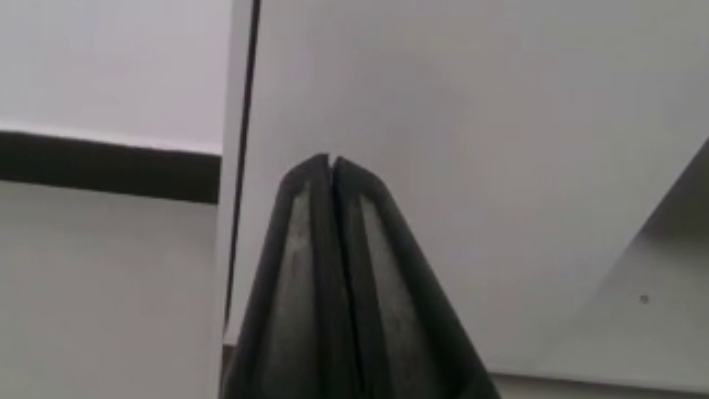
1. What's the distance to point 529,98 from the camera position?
approximately 325 mm
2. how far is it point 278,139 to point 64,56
approximately 307 mm
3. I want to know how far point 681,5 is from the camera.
approximately 295 mm
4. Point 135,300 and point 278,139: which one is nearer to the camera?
point 278,139
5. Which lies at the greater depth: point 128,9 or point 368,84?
point 128,9
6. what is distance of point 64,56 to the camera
approximately 553 mm
